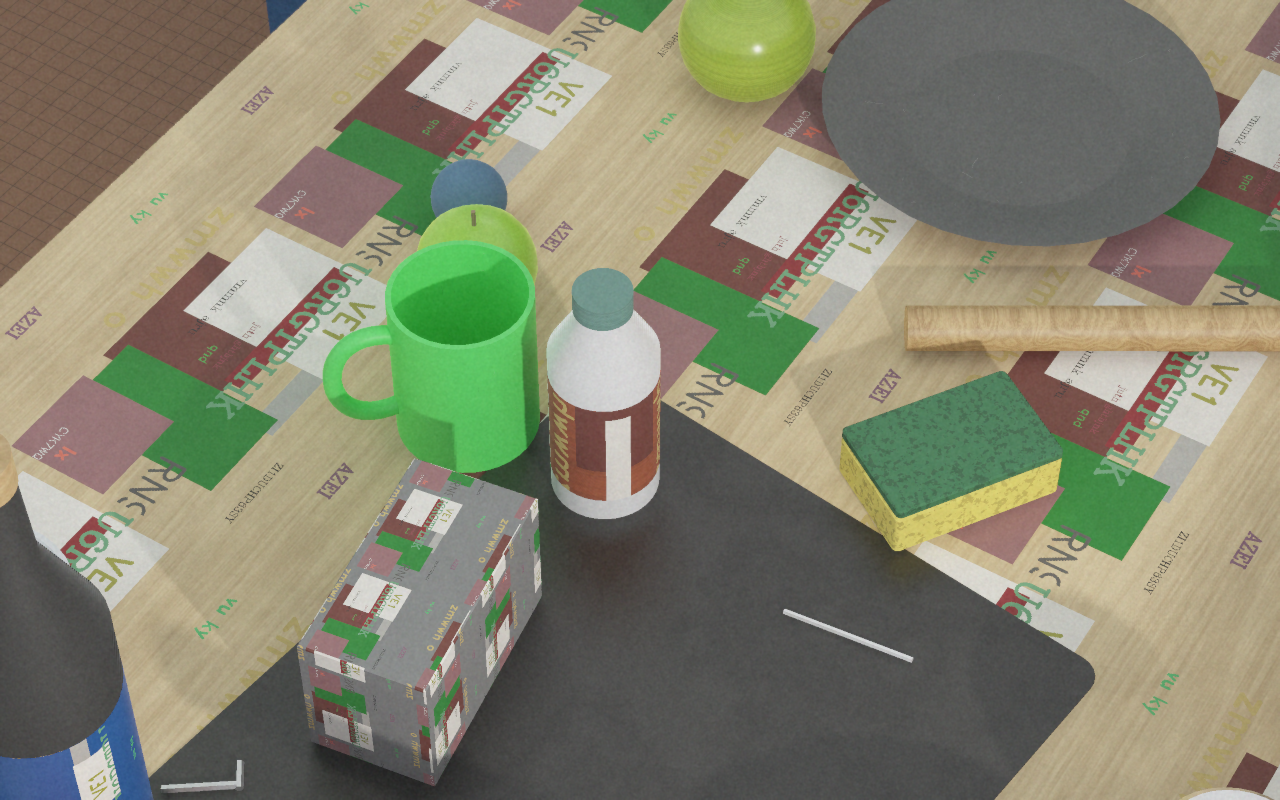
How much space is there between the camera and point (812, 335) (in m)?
1.569

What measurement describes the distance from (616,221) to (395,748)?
0.387 meters

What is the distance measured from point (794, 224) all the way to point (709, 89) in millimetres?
104

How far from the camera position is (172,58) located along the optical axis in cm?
307.7

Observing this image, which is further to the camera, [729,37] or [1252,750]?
[729,37]

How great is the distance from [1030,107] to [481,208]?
346 mm

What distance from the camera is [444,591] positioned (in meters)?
1.354

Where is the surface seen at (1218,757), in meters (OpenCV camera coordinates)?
(0.278, 0.172, 1.388)

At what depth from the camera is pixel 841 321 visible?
157.6 cm

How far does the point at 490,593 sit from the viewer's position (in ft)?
4.480

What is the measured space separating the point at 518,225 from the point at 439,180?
7.0 centimetres

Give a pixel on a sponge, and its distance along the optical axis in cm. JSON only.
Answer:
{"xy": [950, 460], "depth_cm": 146.6}

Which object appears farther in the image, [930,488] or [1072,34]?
[1072,34]

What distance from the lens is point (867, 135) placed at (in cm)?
165.4

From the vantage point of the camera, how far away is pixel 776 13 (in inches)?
64.59

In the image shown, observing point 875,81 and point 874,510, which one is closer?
point 874,510

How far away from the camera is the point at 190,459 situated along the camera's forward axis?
4.958 ft

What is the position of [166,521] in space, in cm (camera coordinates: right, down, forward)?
(-24.4, 6.3, 148.4)
